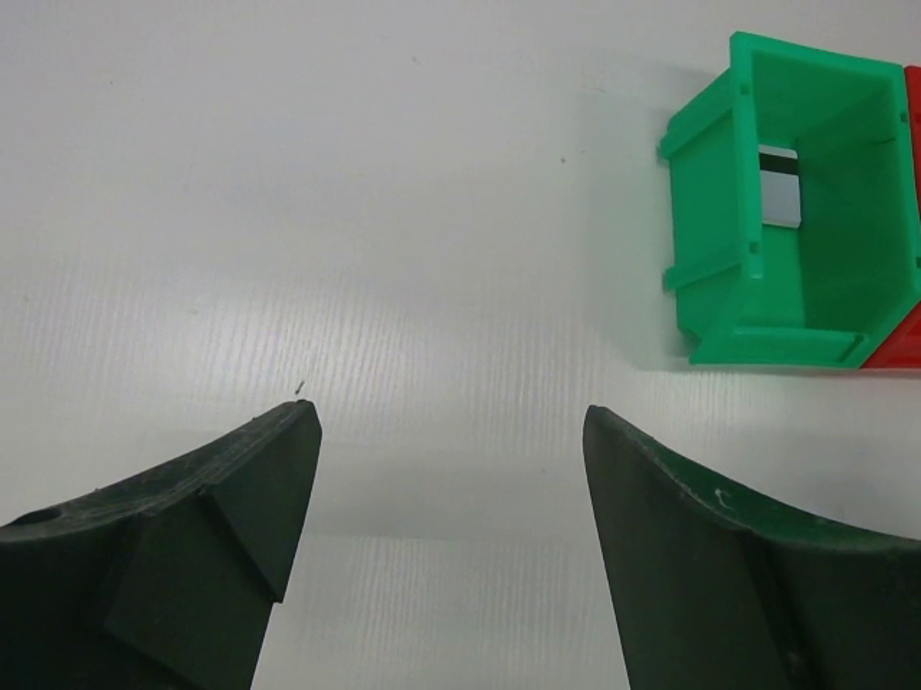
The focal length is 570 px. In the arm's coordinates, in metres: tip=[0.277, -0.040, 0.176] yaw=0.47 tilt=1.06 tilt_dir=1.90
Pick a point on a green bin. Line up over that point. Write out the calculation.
Green bin: pixel (813, 293)
Where the gripper would land: (387, 425)
Error right in the picture ≈ 0.279 m
Error up in the picture ≈ 0.092 m
Picture right, in the arm's axes = (cos(yaw), sin(yaw)) = (cos(0.47), sin(0.47)) = (0.892, 0.453)
Picture up, in the arm's axes = (-sin(yaw), cos(yaw)) = (-0.453, 0.892)
Move = error right × picture right + error up × picture up = 0.279 × (0.892, 0.453) + 0.092 × (-0.453, 0.892) = (0.207, 0.208) m
Target = tip + move = (0.277, -0.040) + (0.207, 0.208) = (0.484, 0.168) m
Distance to move = √(0.207² + 0.208²) = 0.293 m
Lined up before the move (within 0.02 m)? 0.293 ≥ 0.02, so no
